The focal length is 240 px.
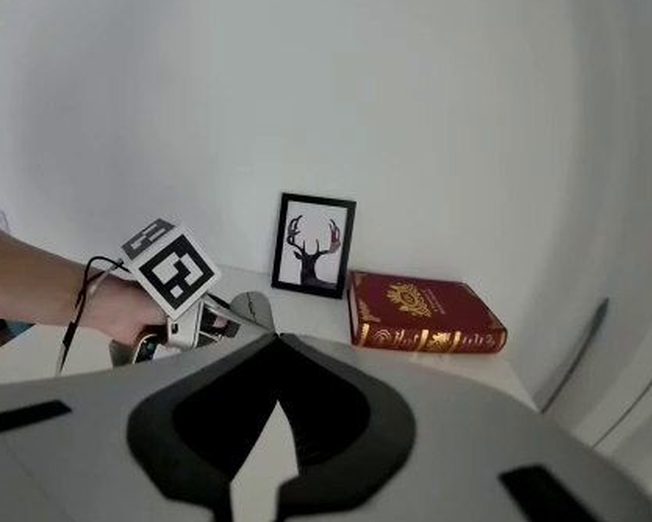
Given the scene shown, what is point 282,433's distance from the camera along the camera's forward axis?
26.7 cm

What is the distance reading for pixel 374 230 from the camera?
0.490m

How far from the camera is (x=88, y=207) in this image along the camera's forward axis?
1.648 feet

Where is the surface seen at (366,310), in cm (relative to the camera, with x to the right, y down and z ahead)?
(6.7, 8.1, 39.5)

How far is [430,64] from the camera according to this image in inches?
13.69

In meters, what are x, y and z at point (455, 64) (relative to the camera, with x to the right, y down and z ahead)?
(0.269, -0.361, 0.343)

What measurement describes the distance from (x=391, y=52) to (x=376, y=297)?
1.508 feet

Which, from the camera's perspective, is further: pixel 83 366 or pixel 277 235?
pixel 277 235

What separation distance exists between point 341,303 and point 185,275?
346mm

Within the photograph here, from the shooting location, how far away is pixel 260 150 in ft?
1.417

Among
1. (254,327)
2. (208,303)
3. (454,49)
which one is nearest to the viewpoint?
(208,303)

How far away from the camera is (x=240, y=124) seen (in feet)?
1.342

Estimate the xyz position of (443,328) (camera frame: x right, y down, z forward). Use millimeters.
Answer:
(188, 111, 371)

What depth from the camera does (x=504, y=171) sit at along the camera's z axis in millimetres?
423

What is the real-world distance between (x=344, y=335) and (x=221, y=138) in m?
0.458

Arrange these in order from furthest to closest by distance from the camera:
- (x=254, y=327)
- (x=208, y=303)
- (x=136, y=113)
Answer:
(x=136, y=113), (x=254, y=327), (x=208, y=303)

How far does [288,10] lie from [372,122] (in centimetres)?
29.2

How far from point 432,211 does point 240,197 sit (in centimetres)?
40.6

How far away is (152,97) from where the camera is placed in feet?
1.240

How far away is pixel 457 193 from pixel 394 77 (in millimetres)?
258

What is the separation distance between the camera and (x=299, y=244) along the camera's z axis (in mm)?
482

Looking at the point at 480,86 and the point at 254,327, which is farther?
the point at 480,86
